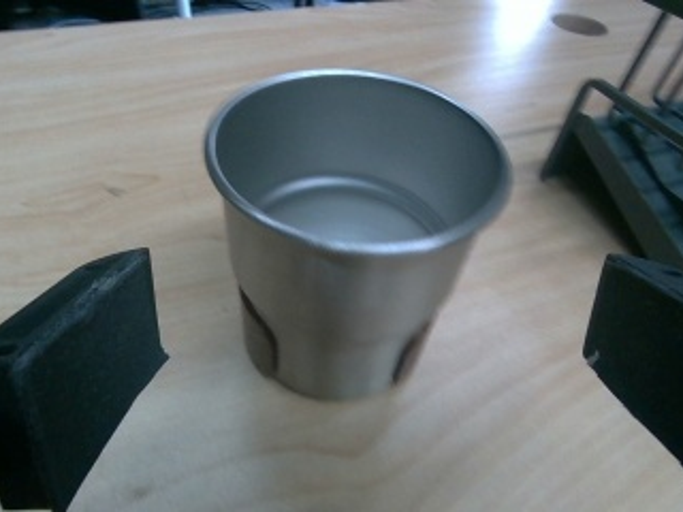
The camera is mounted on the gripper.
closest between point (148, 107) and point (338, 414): point (338, 414)
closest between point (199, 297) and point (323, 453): point (323, 453)
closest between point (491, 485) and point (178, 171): point (491, 485)
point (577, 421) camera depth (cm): 16
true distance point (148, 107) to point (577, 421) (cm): 27
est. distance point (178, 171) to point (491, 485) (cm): 20
